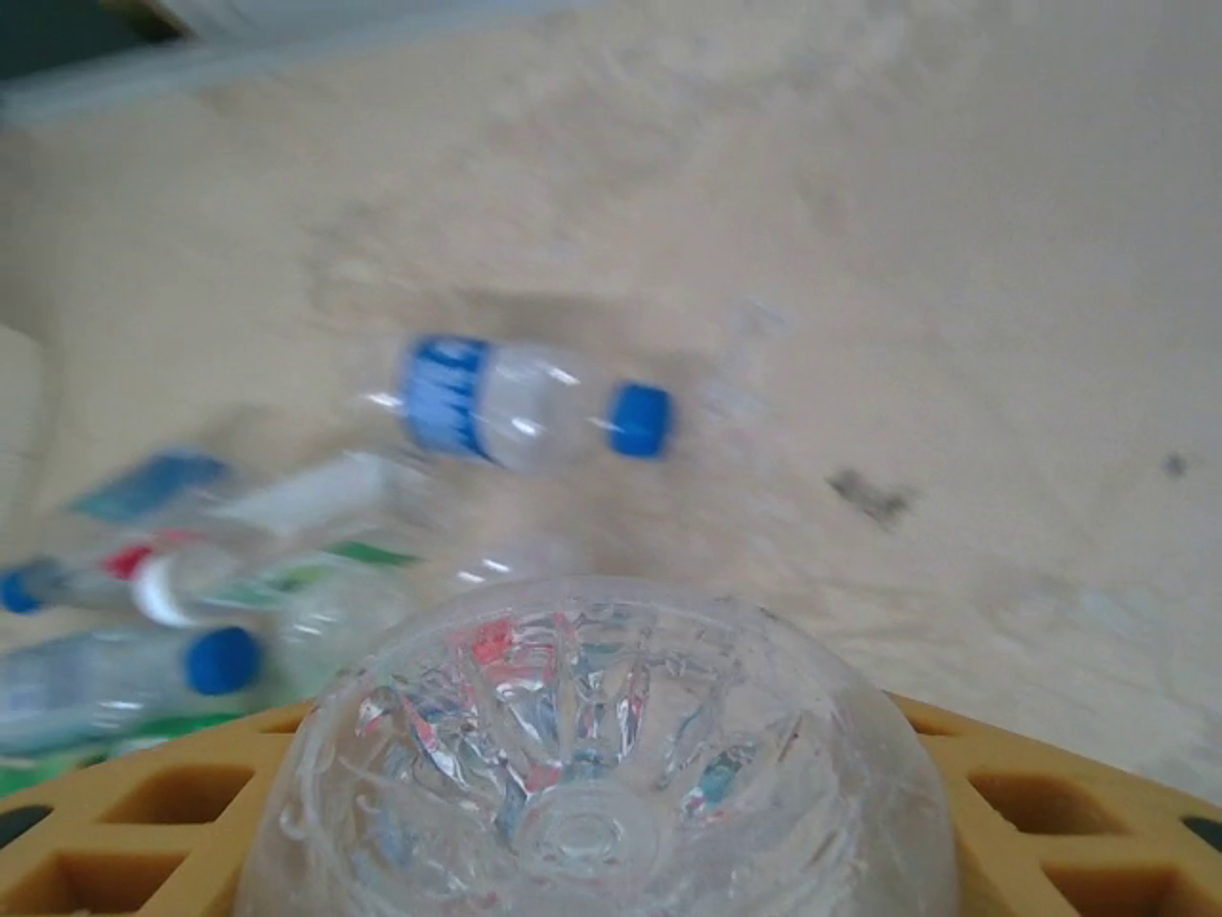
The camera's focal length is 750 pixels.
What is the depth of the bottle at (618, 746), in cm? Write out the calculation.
Actual span ≈ 6.1 cm
Opposite edges: (291, 746), (923, 746)
Span in pixels = 923 − 291 = 632 px
Depth = focal length × actual span / span in pixels = 750 × 6.1 / 632 = 7.2 cm
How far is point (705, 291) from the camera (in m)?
0.344
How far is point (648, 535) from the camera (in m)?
0.325
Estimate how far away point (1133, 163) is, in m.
0.286
